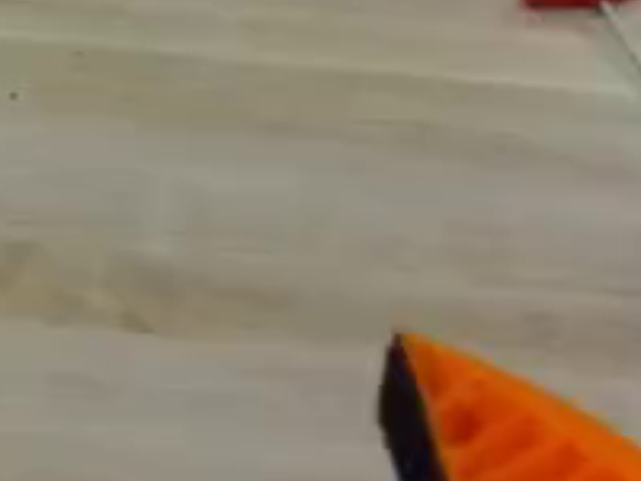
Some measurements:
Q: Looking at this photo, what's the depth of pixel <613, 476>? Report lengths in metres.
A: 0.182m
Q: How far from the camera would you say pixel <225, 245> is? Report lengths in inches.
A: 22.0in
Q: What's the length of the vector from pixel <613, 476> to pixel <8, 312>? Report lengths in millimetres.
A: 376mm
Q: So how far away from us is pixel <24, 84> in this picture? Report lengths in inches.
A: 23.8in
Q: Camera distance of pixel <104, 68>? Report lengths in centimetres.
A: 62.2cm
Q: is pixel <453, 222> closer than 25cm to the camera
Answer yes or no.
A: No
